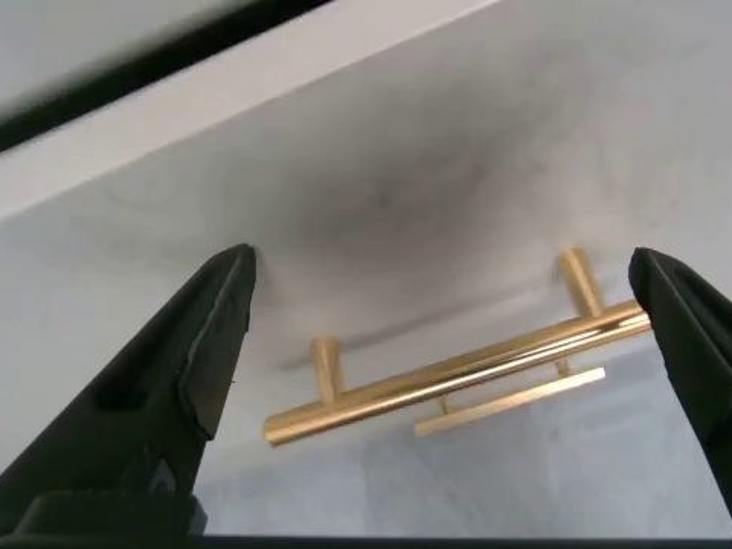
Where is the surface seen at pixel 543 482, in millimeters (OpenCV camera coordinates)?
(192, 225, 519)

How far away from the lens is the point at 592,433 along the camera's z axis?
51.6cm

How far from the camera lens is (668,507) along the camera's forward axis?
0.47 metres

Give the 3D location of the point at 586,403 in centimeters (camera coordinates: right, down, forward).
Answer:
(24.4, 14.3, 52.9)

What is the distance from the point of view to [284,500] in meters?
0.62

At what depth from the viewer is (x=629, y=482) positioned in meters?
0.49

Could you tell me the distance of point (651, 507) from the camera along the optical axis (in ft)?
1.54

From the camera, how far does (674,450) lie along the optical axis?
1.573 ft

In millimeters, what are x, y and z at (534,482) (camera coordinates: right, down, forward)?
(183, 226, 523)

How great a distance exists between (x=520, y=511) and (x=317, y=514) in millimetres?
246

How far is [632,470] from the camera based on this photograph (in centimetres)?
48.9

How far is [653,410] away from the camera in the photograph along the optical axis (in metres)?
0.50

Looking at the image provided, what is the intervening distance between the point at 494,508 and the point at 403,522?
0.352ft

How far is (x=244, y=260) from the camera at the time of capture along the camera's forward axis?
0.13m
